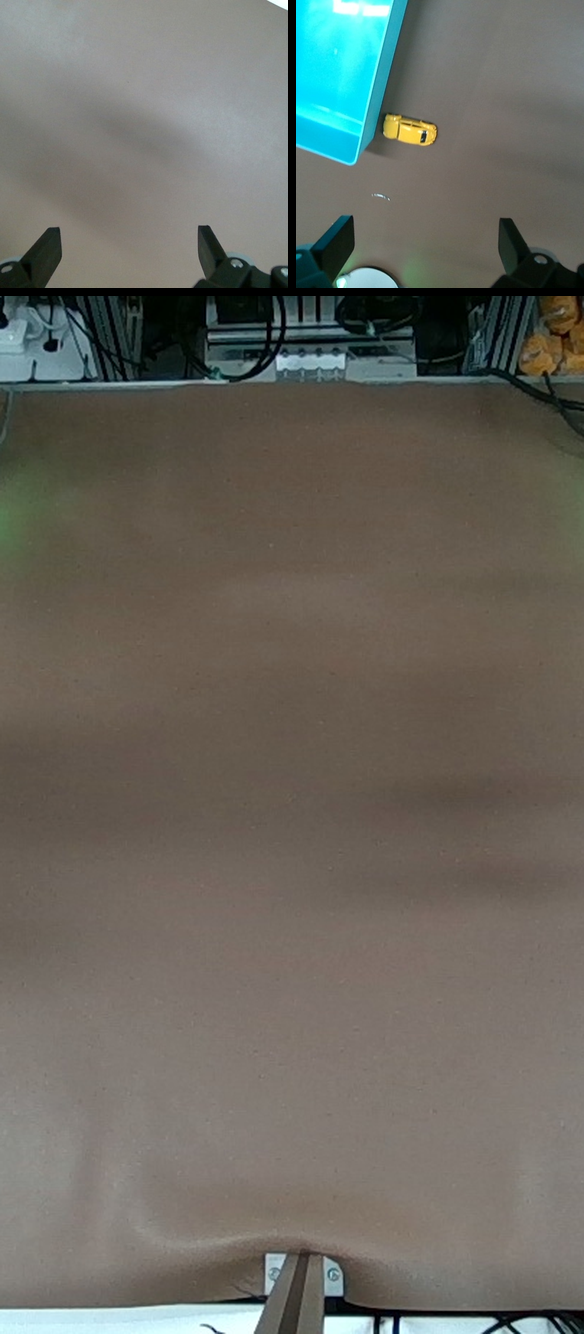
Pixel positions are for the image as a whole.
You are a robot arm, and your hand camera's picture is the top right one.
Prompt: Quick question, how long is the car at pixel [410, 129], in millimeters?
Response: around 108 millimetres

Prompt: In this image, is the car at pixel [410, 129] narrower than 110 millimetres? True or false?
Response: True.

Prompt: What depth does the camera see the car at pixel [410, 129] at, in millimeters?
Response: 472 millimetres or so.

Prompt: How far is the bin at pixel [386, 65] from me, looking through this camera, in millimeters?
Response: Estimated at 425 millimetres.

